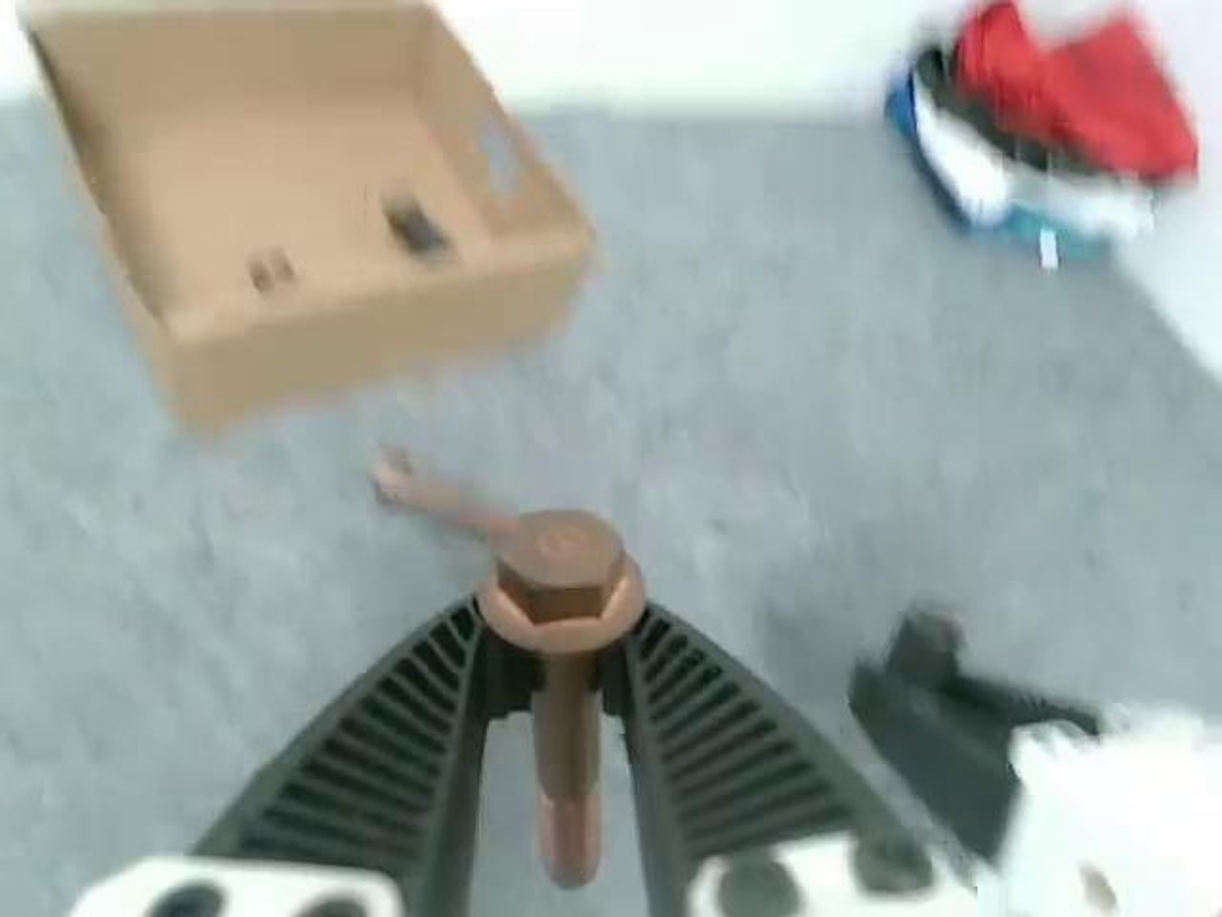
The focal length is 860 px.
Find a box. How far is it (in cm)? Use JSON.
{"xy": [365, 287], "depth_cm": 33.9}
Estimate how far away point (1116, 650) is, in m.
0.454
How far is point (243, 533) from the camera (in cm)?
34.3
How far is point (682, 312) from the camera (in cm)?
49.0
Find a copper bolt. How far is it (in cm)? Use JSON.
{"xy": [558, 583], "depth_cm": 11.0}
